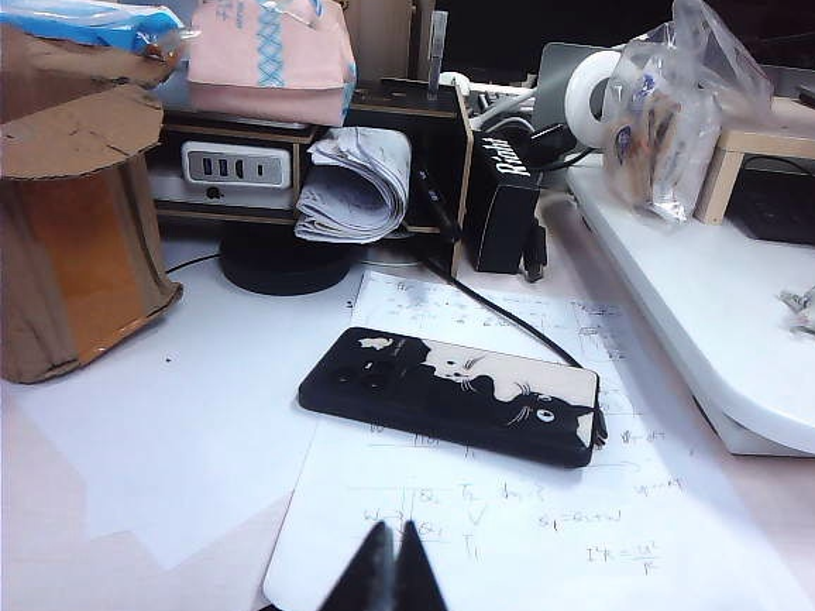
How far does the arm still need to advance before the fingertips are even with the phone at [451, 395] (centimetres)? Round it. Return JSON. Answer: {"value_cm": 22}
